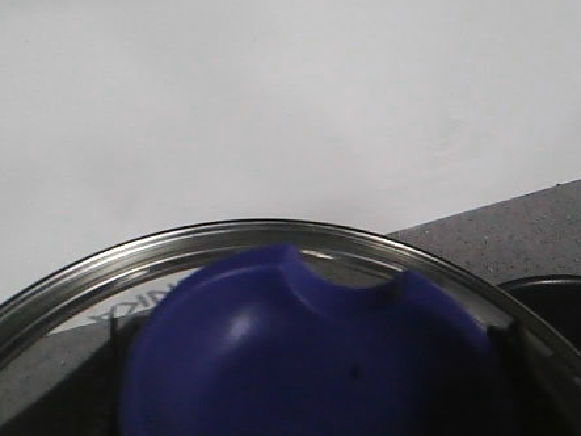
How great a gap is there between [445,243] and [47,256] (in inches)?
11.76

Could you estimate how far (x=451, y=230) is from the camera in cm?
53.9

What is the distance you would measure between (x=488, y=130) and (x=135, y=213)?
281mm

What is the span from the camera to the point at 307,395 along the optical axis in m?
0.097

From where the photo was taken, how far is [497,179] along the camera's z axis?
55.2 centimetres

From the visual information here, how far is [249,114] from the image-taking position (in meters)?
0.405

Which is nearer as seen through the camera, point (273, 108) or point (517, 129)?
point (273, 108)

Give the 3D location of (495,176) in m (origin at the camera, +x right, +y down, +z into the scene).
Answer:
(0.176, -0.035, 0.548)

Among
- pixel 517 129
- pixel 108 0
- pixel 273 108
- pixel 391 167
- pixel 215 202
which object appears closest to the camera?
pixel 108 0

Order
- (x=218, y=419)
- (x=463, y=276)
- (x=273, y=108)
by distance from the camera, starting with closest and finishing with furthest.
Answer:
1. (x=218, y=419)
2. (x=463, y=276)
3. (x=273, y=108)

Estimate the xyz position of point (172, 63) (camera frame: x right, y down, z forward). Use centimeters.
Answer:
(-6.6, -8.6, 36.3)

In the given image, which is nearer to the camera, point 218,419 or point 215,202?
point 218,419

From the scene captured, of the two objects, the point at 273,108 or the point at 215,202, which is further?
the point at 215,202

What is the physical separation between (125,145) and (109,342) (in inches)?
11.74

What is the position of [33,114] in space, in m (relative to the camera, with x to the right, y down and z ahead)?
(-0.135, -0.055, 0.349)

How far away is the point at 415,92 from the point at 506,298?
29.5 centimetres

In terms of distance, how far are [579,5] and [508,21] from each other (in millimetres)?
65

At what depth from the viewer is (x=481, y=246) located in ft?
1.721

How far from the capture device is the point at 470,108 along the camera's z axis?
0.484 m

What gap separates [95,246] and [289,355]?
13.38 inches

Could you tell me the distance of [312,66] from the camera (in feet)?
1.319

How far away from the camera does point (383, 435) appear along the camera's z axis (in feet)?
0.308

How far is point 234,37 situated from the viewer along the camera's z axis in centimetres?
36.8
